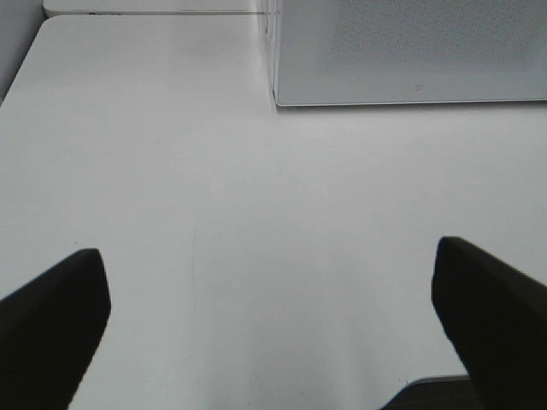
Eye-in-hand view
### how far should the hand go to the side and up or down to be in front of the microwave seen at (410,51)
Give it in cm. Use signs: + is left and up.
(-16.3, 4.4)

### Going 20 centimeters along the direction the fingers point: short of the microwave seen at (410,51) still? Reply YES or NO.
YES

